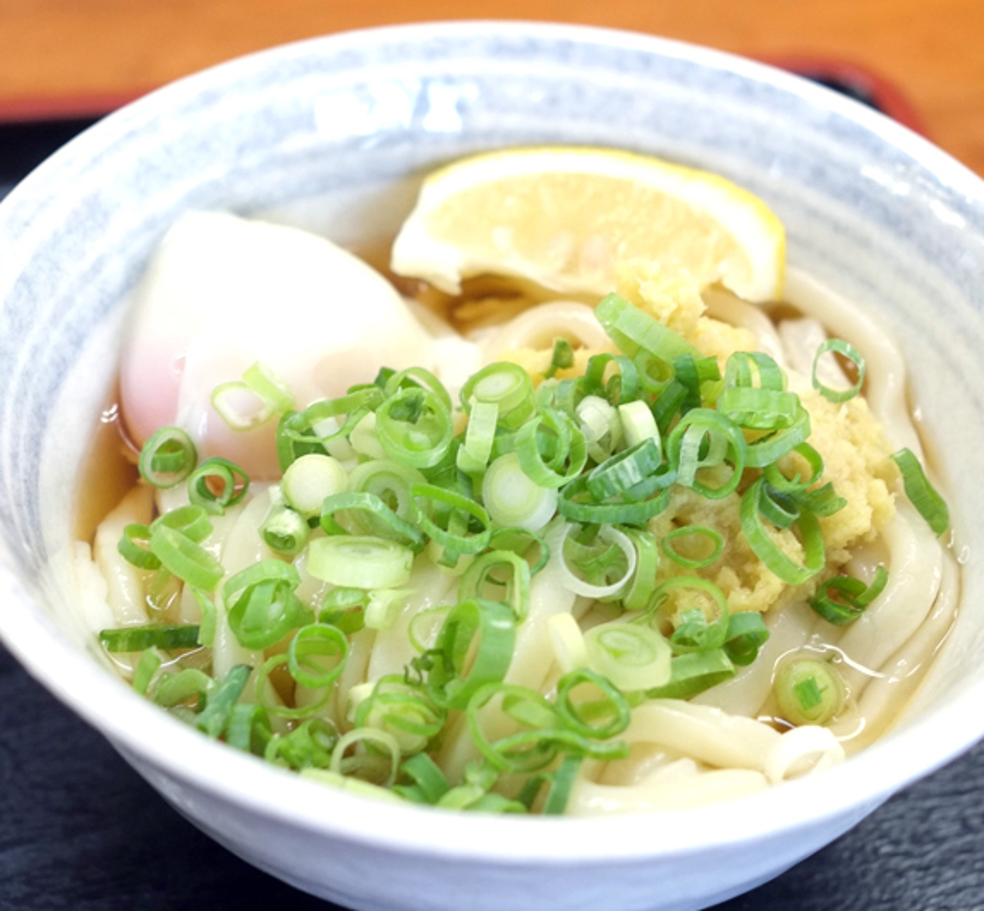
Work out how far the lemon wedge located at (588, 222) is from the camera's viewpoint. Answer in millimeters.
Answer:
254 millimeters.
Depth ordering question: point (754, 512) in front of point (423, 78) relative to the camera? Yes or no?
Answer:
Yes.
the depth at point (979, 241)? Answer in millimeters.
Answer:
228 millimeters.
